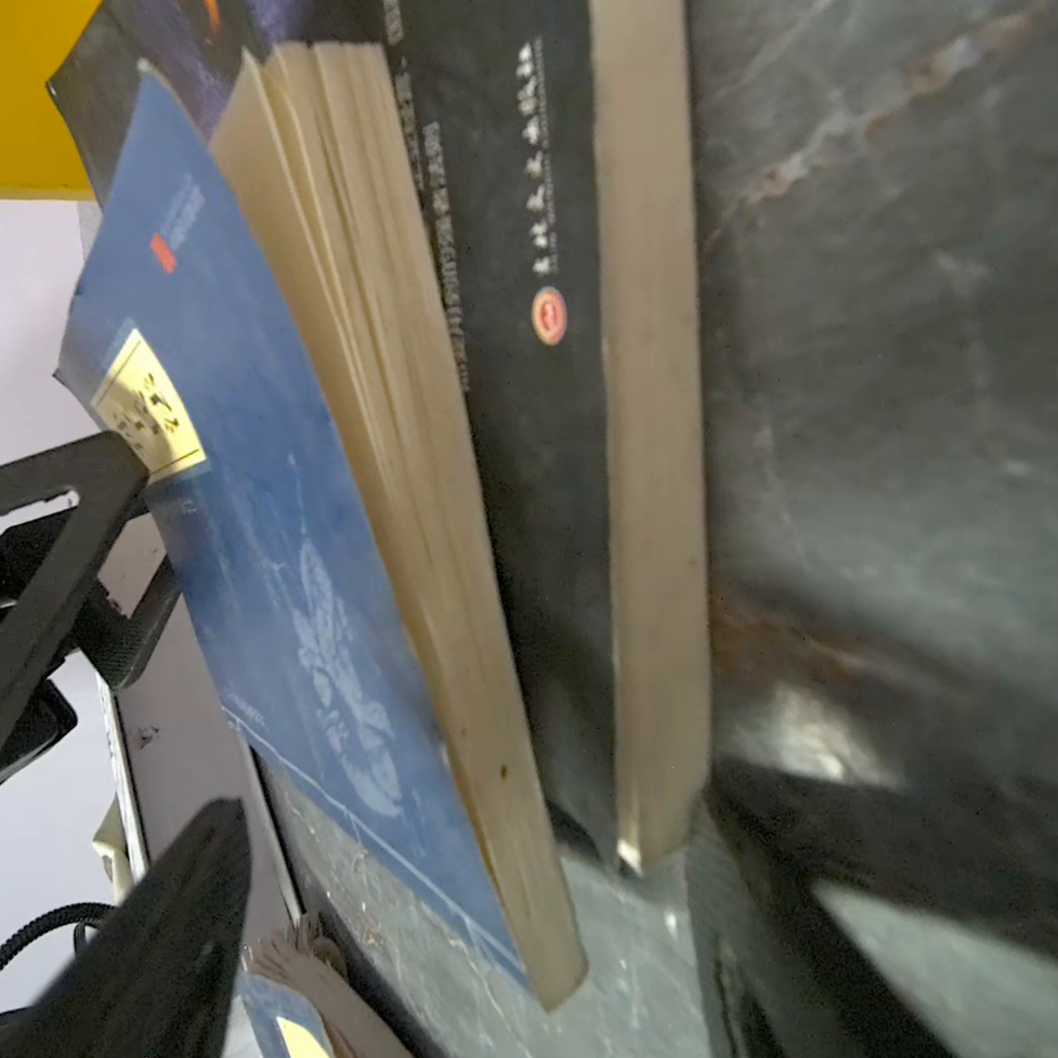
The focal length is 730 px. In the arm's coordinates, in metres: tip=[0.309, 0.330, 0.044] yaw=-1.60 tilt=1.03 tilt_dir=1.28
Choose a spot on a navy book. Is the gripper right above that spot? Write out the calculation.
Navy book: at (183, 358)
Spot straight below the gripper: (505, 814)
Gap right in the image: about -0.067 m
Gap up in the image: about 0.051 m
Image right, in the arm's axes = (cos(yaw), sin(yaw)) = (cos(-1.60), sin(-1.60)) = (-0.029, -1.000)
Image up, in the arm's axes = (-sin(yaw), cos(yaw)) = (1.000, -0.029)
Move = gap right * image right + gap up * image up = -0.067 * (-0.029, -1.000) + 0.051 * (1.000, -0.029) = (0.053, 0.066) m
Target = tip + move = (0.309, 0.330) + (0.053, 0.066) = (0.362, 0.396) m
Length of the move = sqrt(0.053^2 + 0.066^2) = 0.085 m
Lined up (within 0.02 m)? 0.085 >= 0.02, so no
